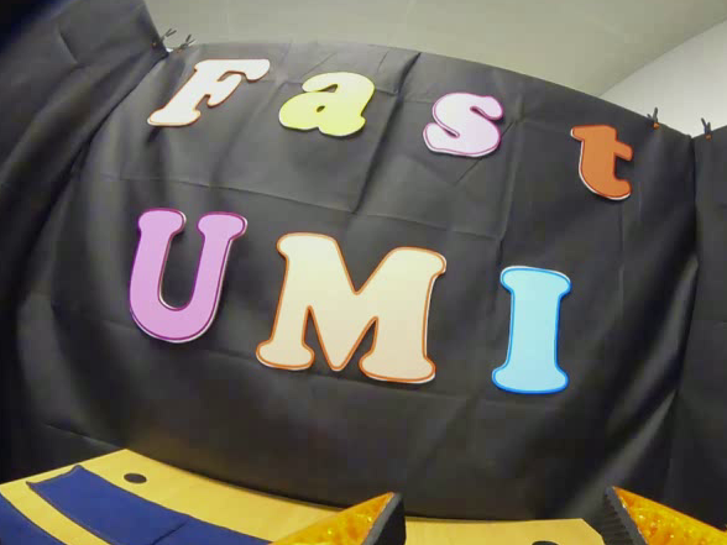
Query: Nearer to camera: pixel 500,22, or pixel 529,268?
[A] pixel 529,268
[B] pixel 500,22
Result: A
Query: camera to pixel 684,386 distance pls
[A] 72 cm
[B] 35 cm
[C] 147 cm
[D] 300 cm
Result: A
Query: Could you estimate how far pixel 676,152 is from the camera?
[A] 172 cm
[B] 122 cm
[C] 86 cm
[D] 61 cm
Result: C
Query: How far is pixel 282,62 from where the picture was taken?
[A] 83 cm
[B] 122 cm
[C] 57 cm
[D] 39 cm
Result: A
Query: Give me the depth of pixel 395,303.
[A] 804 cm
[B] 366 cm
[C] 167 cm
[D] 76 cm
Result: D
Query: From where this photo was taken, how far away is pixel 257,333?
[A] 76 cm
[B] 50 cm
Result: A
